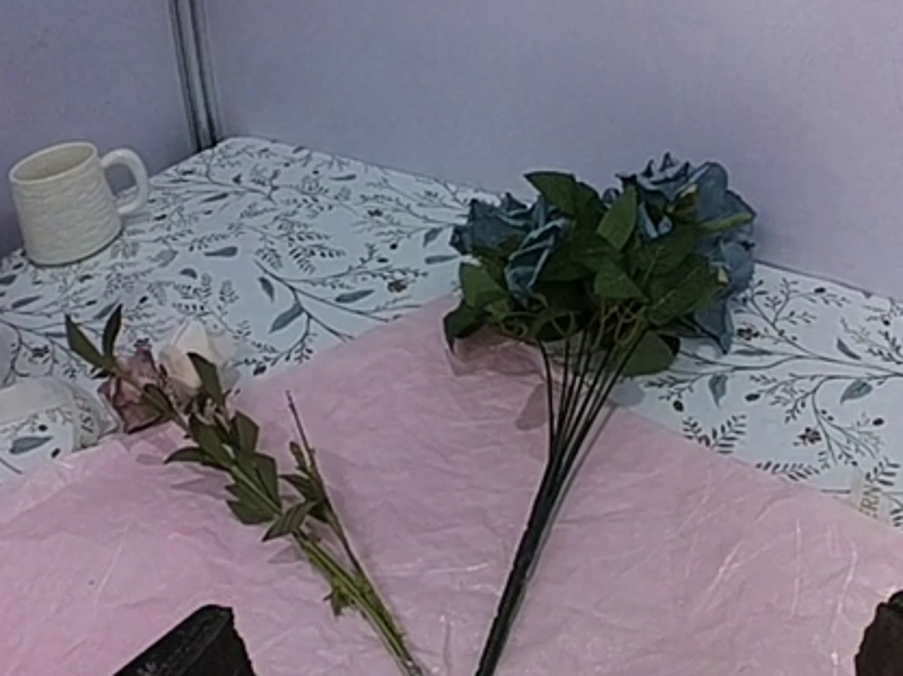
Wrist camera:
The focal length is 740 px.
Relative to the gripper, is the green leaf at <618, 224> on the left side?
no
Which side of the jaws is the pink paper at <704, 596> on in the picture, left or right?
right
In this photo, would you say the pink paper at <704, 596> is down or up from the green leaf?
down
